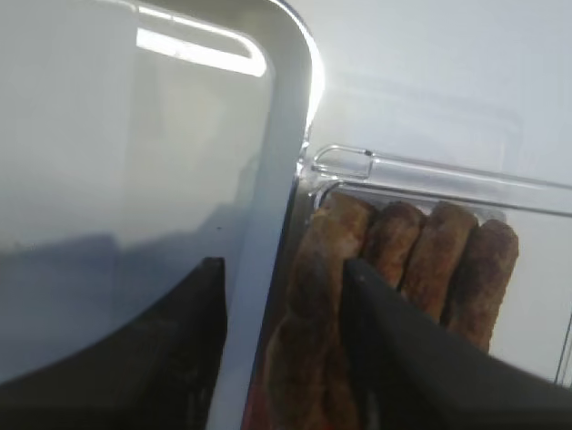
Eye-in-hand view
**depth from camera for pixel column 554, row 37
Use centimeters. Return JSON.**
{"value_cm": 22.2}

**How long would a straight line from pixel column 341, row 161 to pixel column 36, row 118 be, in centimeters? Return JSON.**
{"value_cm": 12.2}

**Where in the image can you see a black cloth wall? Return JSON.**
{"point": null}

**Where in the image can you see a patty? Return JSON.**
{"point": [314, 296]}

